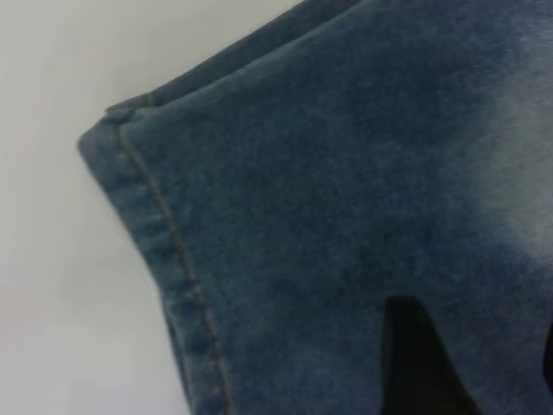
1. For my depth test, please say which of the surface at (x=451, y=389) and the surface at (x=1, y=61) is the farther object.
That would be the surface at (x=1, y=61).
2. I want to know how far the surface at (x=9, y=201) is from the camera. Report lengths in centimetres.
Close to 22.0 cm.
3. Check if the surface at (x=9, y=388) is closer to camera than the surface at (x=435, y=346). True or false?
False.
